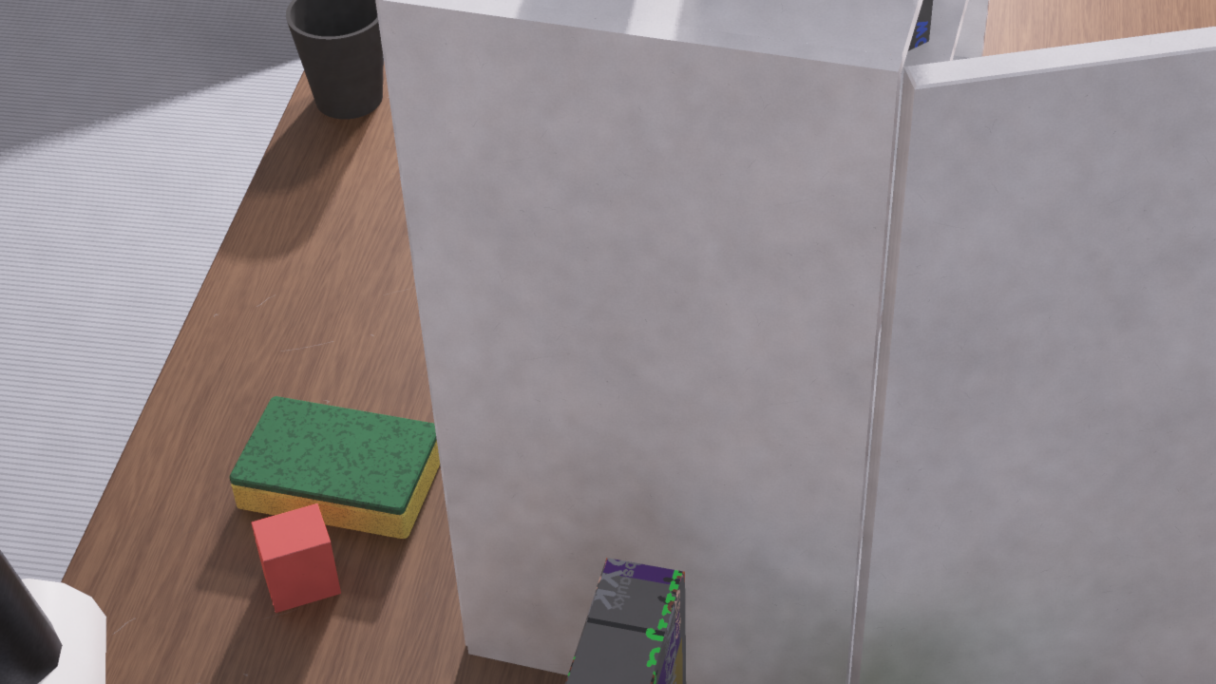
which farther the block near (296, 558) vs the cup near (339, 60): The cup.
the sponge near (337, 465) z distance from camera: 111.9 centimetres.
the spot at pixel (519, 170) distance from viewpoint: 80.2 centimetres.
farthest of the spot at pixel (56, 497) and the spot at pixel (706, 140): The spot at pixel (56, 497).
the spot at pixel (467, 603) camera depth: 102.2 centimetres.
